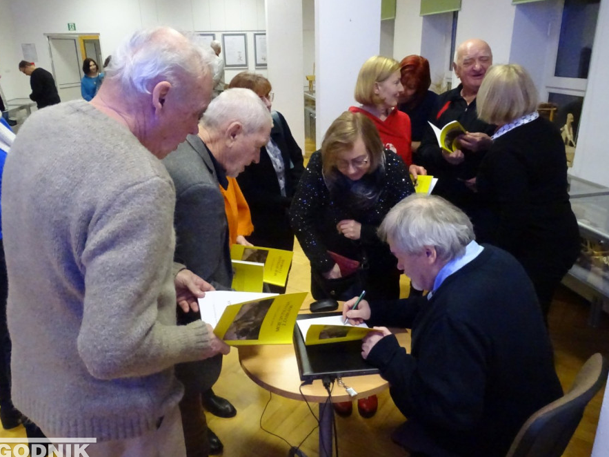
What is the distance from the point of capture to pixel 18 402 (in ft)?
3.33

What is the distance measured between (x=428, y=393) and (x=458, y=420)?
0.09 meters

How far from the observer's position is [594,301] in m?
2.79

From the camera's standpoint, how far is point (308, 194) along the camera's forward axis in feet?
6.65

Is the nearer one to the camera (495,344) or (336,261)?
(495,344)

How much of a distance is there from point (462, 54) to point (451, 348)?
2.02 meters

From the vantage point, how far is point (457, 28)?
462 centimetres

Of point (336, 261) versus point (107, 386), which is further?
point (336, 261)

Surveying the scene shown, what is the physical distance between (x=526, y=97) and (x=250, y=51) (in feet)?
27.4

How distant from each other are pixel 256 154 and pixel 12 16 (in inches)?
362

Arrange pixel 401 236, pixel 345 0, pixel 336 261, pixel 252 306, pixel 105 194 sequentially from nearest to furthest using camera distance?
pixel 105 194
pixel 252 306
pixel 401 236
pixel 336 261
pixel 345 0

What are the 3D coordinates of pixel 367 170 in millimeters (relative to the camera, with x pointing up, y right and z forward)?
(239, 257, 1900)

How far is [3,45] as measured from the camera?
26.1 ft

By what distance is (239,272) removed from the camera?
154 centimetres

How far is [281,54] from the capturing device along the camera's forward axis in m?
6.73

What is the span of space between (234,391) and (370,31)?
2.43 meters

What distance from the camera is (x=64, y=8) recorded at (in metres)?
8.59

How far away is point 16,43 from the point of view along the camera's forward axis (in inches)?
335

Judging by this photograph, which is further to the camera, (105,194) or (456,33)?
(456,33)

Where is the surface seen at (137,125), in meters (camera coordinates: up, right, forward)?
(0.20, -0.33, 0.92)

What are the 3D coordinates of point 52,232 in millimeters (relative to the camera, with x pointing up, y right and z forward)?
(-6, -440, 814)

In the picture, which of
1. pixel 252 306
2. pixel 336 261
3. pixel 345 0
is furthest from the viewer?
pixel 345 0

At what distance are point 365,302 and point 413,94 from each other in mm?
1868
